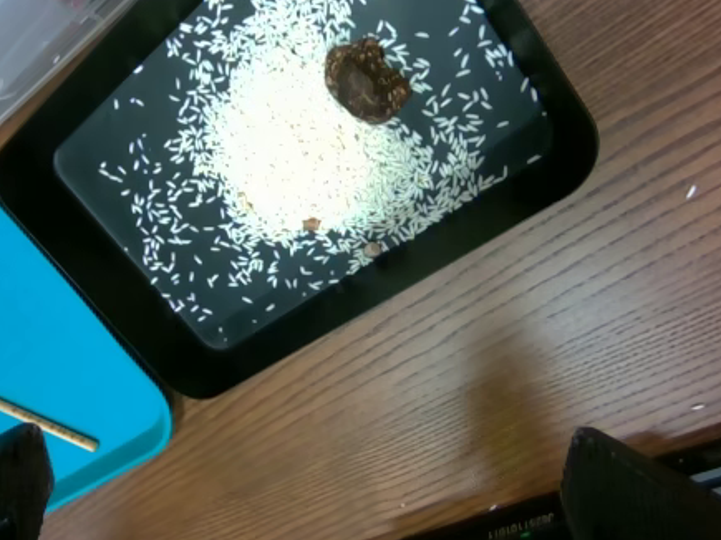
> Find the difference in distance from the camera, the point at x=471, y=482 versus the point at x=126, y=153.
7.3 cm
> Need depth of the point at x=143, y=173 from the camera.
30.6 cm
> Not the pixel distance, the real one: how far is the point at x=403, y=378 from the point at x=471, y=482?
9.3 cm
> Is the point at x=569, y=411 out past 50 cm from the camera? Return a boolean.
false
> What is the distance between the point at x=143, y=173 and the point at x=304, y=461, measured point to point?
22.9 cm
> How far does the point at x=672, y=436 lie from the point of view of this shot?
34.0 cm
